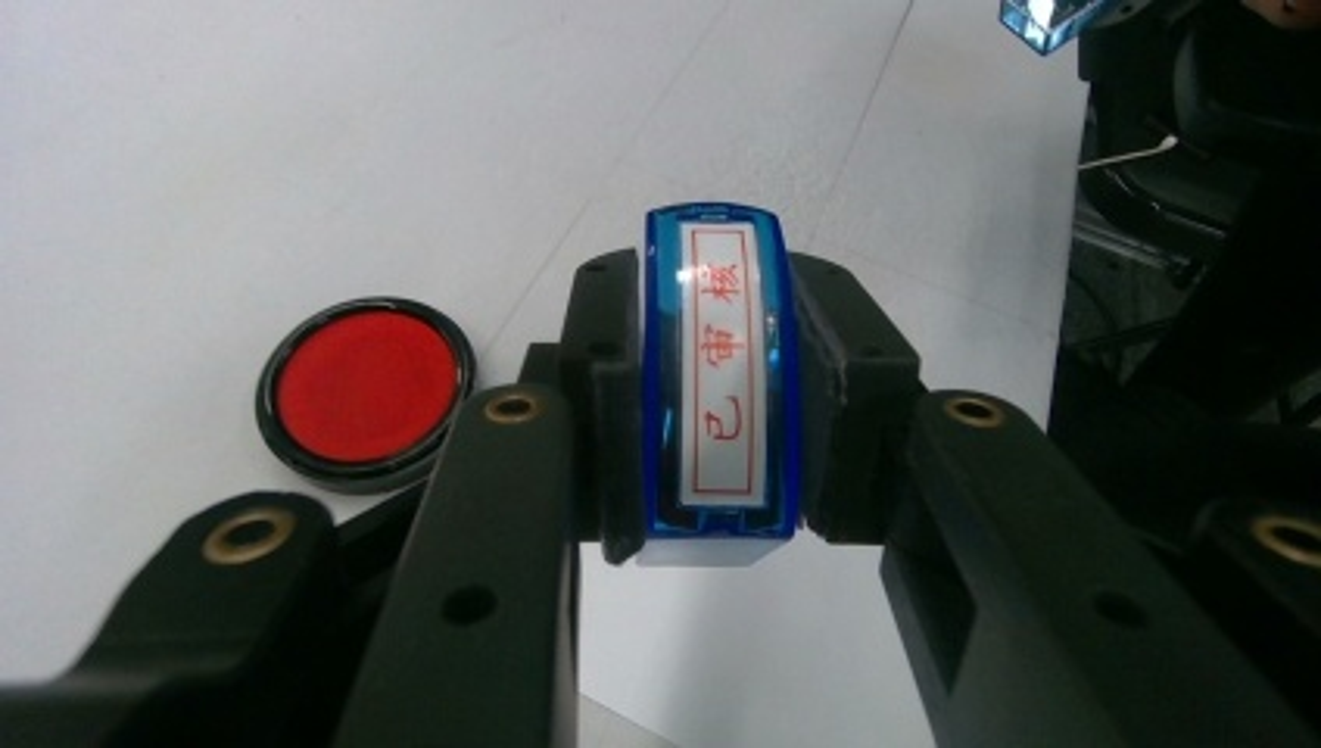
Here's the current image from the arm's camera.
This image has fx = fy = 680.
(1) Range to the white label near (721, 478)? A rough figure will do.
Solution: 10 cm
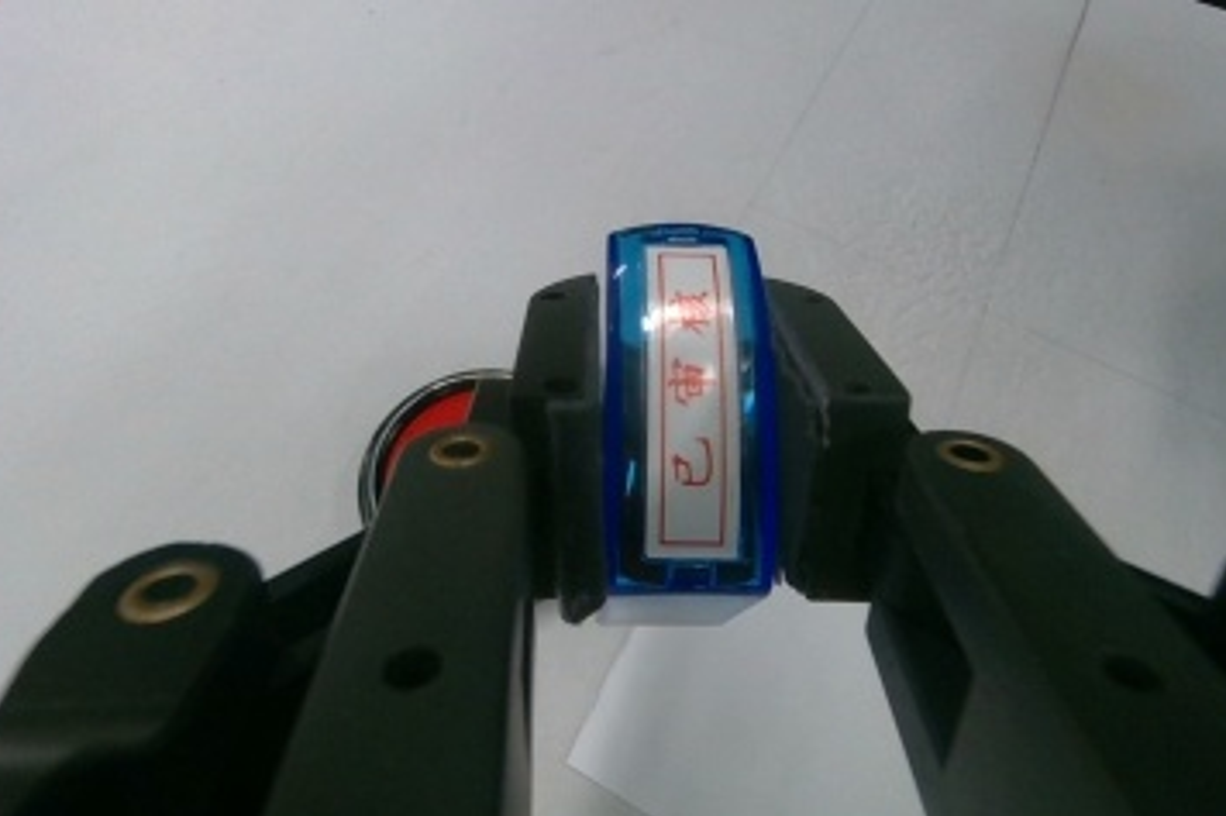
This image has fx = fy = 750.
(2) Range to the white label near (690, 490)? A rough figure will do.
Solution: 10 cm
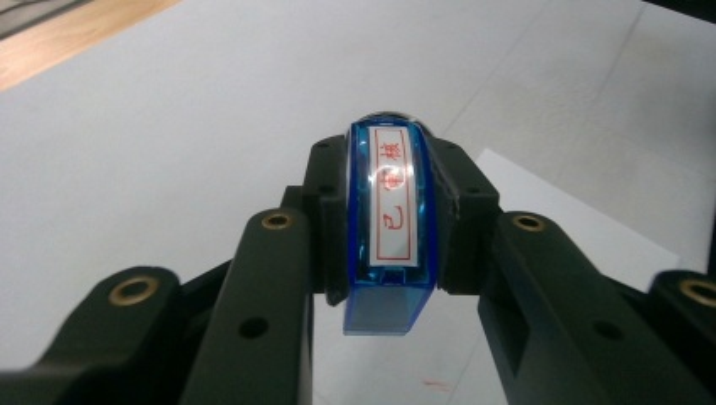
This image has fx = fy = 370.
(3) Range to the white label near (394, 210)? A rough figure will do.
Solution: 10 cm
